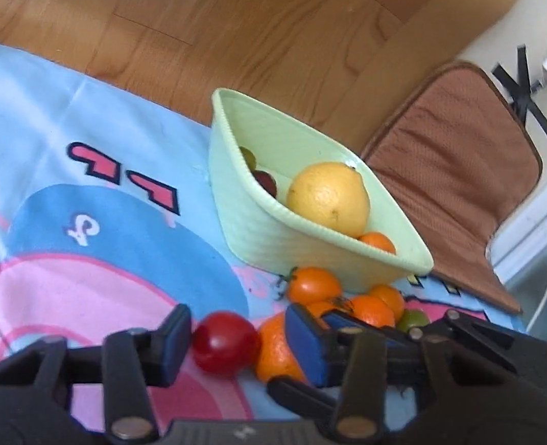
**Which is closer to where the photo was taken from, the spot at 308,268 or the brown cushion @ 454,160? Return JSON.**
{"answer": "spot at 308,268"}

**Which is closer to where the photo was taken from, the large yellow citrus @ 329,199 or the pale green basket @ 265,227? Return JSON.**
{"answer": "pale green basket"}

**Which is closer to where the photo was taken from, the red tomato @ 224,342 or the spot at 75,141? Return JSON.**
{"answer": "red tomato @ 224,342"}

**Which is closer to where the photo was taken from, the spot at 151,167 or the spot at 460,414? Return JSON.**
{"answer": "spot at 460,414"}

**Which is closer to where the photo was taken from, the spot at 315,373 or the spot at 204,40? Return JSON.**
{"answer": "spot at 315,373"}

